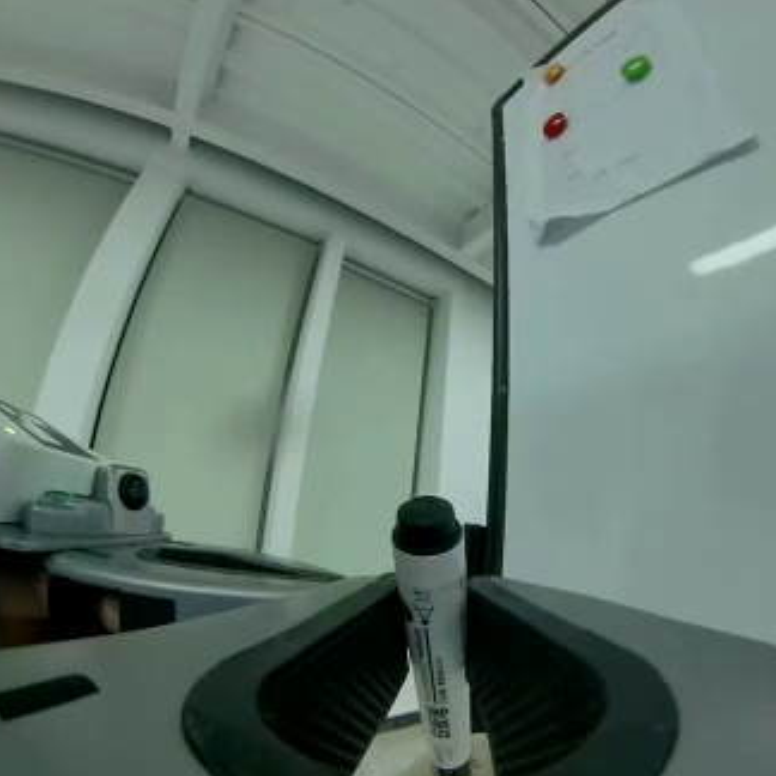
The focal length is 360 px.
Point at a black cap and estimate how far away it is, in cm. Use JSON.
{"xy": [425, 530], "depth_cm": 8.3}
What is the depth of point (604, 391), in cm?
22.4
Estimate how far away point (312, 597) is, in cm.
8.3
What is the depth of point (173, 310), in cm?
136.1
